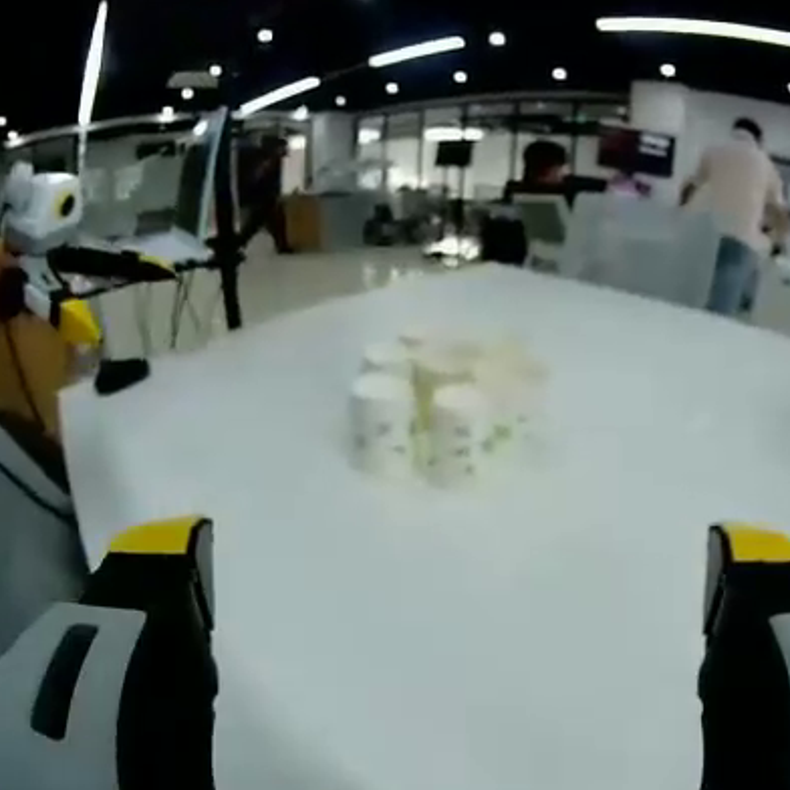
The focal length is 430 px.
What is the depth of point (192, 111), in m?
4.75
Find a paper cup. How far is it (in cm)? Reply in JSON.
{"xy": [381, 404], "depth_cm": 36.0}
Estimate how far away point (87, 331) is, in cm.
22.6
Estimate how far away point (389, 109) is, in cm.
535.4
